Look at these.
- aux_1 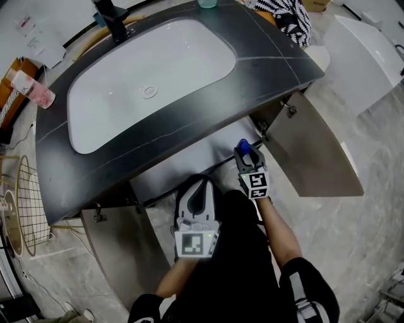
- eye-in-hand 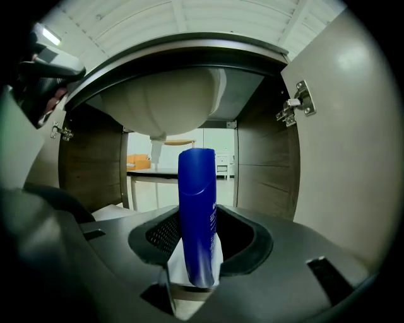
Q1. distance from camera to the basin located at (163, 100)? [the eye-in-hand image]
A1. 0.214 m

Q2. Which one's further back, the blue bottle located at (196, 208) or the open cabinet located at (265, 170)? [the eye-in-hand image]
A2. The open cabinet

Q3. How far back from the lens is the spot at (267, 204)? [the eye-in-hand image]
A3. 0.223 m

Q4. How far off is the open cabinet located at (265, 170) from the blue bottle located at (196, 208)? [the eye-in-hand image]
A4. 0.256 m

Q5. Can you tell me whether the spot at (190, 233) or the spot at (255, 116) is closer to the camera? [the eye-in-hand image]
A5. The spot at (190, 233)

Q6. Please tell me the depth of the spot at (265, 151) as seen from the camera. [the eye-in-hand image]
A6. 0.249 m

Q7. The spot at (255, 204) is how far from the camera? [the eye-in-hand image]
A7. 0.287 m

